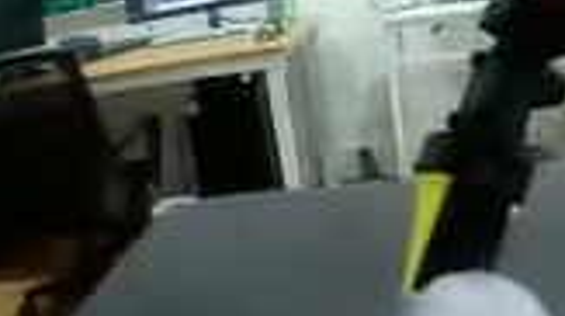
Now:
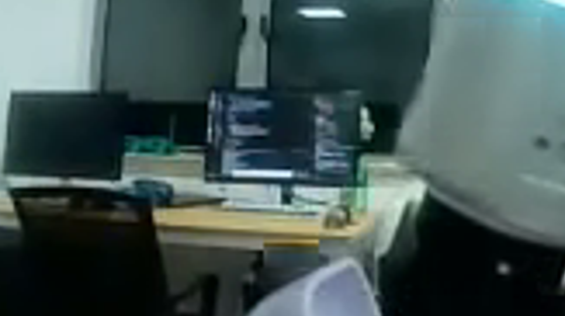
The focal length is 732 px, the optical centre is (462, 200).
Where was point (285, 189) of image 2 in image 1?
[212, 13]
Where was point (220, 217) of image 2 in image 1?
[150, 56]
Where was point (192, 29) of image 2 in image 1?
out of view
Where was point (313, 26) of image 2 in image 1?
out of view
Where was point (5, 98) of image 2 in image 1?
out of view
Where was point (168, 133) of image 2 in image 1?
out of view
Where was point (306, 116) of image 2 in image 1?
out of view
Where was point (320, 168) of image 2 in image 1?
out of view
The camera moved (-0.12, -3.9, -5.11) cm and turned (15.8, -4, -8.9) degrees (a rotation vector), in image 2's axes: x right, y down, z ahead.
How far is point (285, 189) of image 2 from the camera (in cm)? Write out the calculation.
Same point in image 1: (212, 13)
Lens distortion: too large to triangulate
Depth by eye ≈ 254.2 cm
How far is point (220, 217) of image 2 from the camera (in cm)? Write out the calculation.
Same point in image 1: (150, 56)
Lens distortion: too large to triangulate
Depth by eye ≈ 230.8 cm
